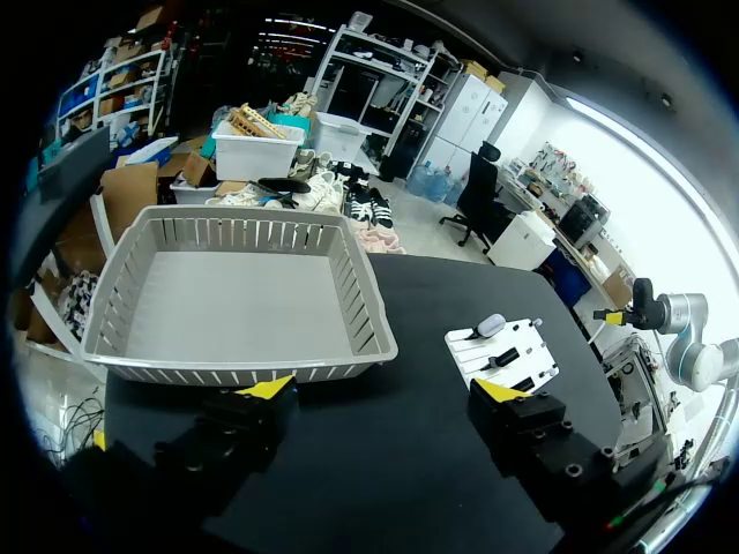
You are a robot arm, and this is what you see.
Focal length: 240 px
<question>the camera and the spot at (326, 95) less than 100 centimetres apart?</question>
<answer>no</answer>
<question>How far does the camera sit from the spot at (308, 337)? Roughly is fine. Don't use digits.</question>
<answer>thirty centimetres</answer>
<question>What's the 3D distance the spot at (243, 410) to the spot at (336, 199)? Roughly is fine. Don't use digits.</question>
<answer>ninety-four centimetres</answer>
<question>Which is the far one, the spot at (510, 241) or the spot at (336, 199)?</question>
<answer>the spot at (510, 241)</answer>
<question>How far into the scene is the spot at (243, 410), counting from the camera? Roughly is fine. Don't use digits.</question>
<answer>six centimetres</answer>
